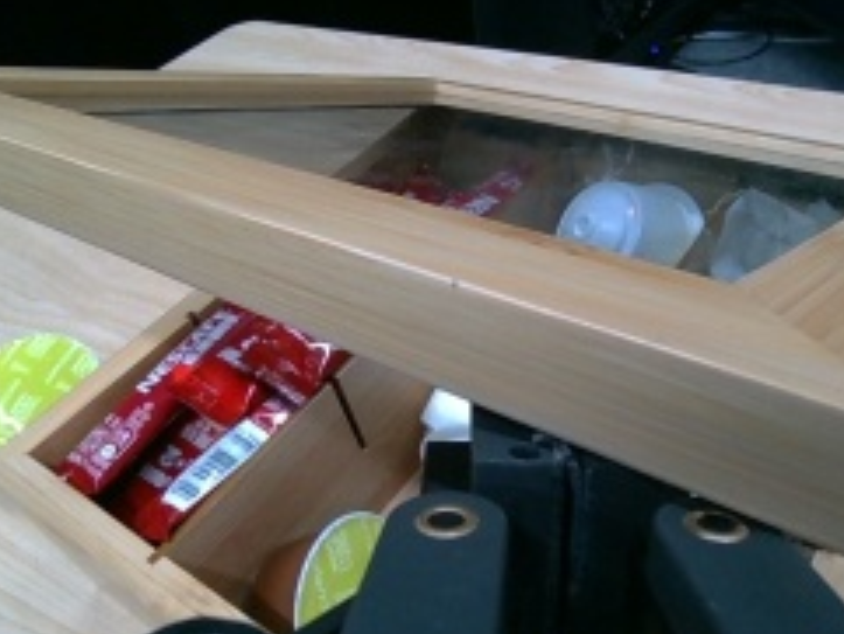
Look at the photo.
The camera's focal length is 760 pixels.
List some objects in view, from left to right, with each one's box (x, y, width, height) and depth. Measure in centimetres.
1. red coffee stick packet: [56, 305, 189, 192], 23.4 cm
2. red coffee stick packet: [109, 413, 119, 109], 25.0 cm
3. red coffee stick packet: [123, 396, 171, 147], 20.2 cm
4. red coffee stick packet: [228, 319, 122, 87], 22.7 cm

